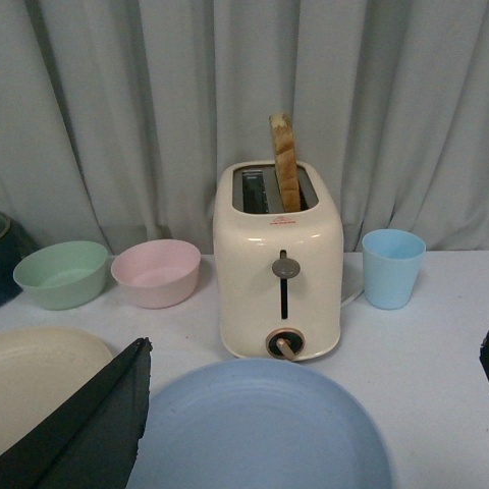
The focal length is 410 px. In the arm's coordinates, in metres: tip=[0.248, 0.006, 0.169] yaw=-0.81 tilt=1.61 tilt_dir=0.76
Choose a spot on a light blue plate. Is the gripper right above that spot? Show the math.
Light blue plate: at (250, 423)
Going straight down, the gripper lands: below the picture
Error right in the picture ~ -0.033 m
Error up in the picture ~ 0.180 m
Picture right, in the arm's axes = (cos(yaw), sin(yaw)) = (cos(-0.81), sin(-0.81)) = (0.689, -0.724)
Picture up, in the arm's axes = (-sin(yaw), cos(yaw)) = (0.724, 0.689)
Move = error right * picture right + error up * picture up = -0.033 * (0.689, -0.724) + 0.180 * (0.724, 0.689) = (0.108, 0.148) m
Goal = tip + move = (0.248, 0.006) + (0.108, 0.148) = (0.356, 0.154) m
Length of the move = sqrt(0.108**2 + 0.148**2) = 0.183 m
Lined up (within 0.02 m)? 0.183 >= 0.02, so no
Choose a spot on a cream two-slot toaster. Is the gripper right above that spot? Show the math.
Cream two-slot toaster: at (279, 260)
Going straight down, the gripper lands: below the picture
Error right in the picture ~ -0.002 m
Error up in the picture ~ 0.235 m
Picture right, in the arm's axes = (cos(yaw), sin(yaw)) = (cos(-0.81), sin(-0.81)) = (0.689, -0.724)
Picture up, in the arm's axes = (-sin(yaw), cos(yaw)) = (0.724, 0.689)
Move = error right * picture right + error up * picture up = -0.002 * (0.689, -0.724) + 0.235 * (0.724, 0.689) = (0.169, 0.163) m
Goal = tip + move = (0.248, 0.006) + (0.169, 0.163) = (0.417, 0.169) m
Length of the move = sqrt(0.169**2 + 0.163**2) = 0.235 m
Lined up (within 0.02 m)? 0.235 >= 0.02, so no
